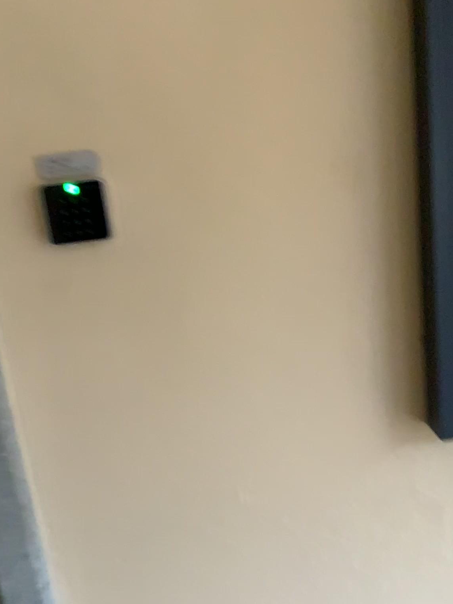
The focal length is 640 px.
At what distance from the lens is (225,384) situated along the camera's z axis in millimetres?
999

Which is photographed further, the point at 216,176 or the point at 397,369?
the point at 397,369

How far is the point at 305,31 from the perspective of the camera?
87 cm

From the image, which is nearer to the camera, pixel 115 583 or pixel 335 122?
pixel 335 122

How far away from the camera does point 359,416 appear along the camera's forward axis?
1031mm

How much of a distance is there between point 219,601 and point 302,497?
0.24 meters

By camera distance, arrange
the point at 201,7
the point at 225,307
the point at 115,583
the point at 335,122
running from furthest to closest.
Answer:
the point at 115,583 > the point at 225,307 > the point at 335,122 > the point at 201,7

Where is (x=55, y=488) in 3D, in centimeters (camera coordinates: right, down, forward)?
(-27, 30, 102)

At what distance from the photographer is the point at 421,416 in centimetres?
103

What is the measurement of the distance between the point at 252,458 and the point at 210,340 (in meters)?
0.21

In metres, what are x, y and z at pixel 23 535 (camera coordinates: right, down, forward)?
(-0.32, 0.36, 0.99)

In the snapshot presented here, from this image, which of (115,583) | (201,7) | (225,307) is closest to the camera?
(201,7)

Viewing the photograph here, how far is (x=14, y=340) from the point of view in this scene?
948 millimetres

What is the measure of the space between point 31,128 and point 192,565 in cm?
75

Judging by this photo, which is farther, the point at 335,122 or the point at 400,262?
the point at 400,262

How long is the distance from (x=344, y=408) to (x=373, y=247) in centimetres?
26

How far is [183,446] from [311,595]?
0.36 meters

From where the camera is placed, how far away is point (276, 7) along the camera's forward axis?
0.86 m

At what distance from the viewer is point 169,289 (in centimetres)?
95

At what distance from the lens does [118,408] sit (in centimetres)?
99

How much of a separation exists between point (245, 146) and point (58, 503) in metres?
0.63

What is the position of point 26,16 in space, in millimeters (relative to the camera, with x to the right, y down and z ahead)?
(-266, -380, 837)

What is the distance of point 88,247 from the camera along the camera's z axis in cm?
92
